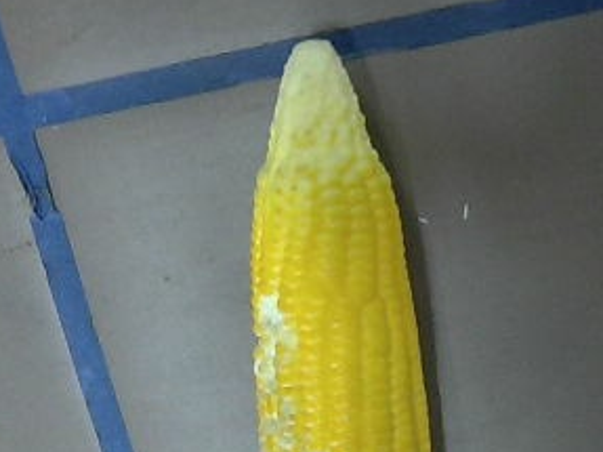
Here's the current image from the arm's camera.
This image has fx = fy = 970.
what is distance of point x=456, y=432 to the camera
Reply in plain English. Relative to the camera, point x=456, y=432 sits at a depth of 31.3 centimetres.
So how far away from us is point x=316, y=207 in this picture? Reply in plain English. Point x=316, y=207 has a depth from the camera of 26.2 centimetres.
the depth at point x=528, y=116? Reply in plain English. The depth of point x=528, y=116 is 28.7 centimetres.
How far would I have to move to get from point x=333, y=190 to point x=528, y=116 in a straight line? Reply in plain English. A straight line from point x=333, y=190 to point x=528, y=116 would be 6.8 centimetres long.
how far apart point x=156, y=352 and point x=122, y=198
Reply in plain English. The segment joining point x=156, y=352 and point x=122, y=198 has a length of 5.0 centimetres.
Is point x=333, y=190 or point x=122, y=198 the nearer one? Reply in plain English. The nearer to the camera, of point x=333, y=190 and point x=122, y=198, is point x=333, y=190.
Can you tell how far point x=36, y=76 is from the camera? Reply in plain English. The distance from the camera to point x=36, y=76 comes out to 30.1 centimetres.
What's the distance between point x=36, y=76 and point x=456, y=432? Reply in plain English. distance from point x=36, y=76 to point x=456, y=432 is roughly 16.9 centimetres
